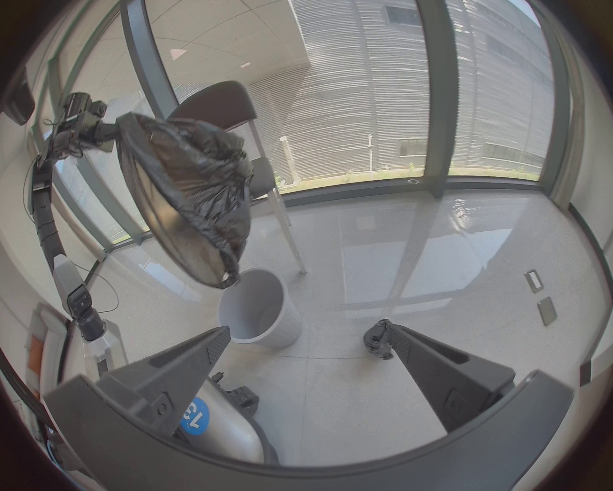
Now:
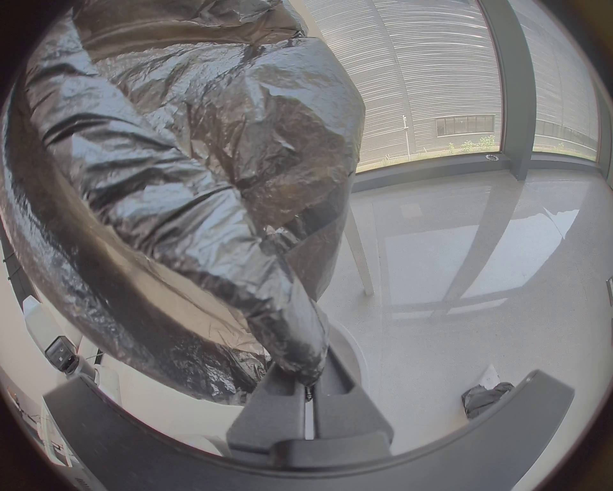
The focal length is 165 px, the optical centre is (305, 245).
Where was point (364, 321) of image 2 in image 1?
[299, 289]
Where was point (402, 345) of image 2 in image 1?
[323, 303]
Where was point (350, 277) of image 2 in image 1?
[292, 263]
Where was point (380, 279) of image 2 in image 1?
[312, 264]
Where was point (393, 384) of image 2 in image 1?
[317, 328]
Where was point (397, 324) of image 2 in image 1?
[320, 291]
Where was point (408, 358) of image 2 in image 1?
[326, 312]
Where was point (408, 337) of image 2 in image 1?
[327, 299]
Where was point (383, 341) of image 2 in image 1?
[311, 301]
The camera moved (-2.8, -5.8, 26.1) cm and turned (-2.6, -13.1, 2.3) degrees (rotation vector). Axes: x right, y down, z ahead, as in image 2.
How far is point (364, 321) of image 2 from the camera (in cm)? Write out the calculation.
Same point in image 1: (299, 289)
Lens distortion: too large to triangulate
Depth ≈ 42.8 cm
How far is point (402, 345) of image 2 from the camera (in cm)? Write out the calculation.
Same point in image 1: (323, 303)
Lens distortion: too large to triangulate
Depth ≈ 34.2 cm
